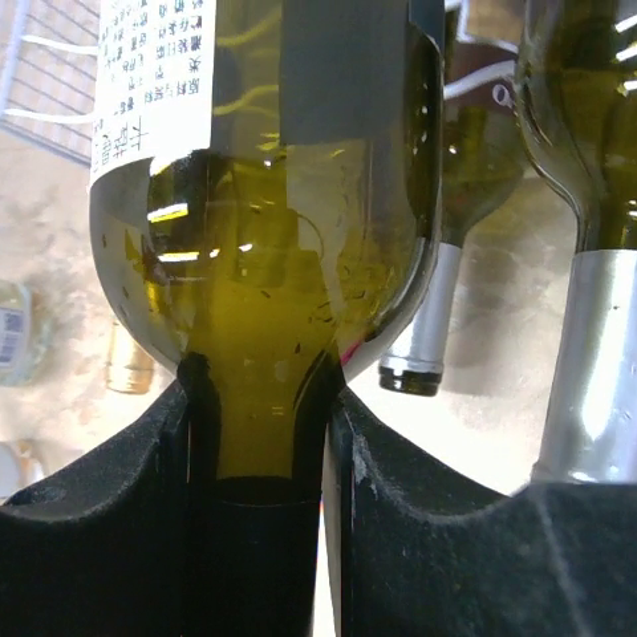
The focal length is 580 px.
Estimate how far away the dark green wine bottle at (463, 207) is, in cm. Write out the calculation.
Physical size: about 15.0 cm
Opposite edges: (428, 396), (495, 40)
Apparent size = sqrt((495 - 428)^2 + (396 - 40)^2) = 362 px
Depth = focal length * physical size / apparent size = 580 * 15.0 / 362 = 24.0 cm
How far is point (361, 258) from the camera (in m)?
0.103
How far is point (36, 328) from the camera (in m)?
0.461
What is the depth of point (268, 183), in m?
0.098
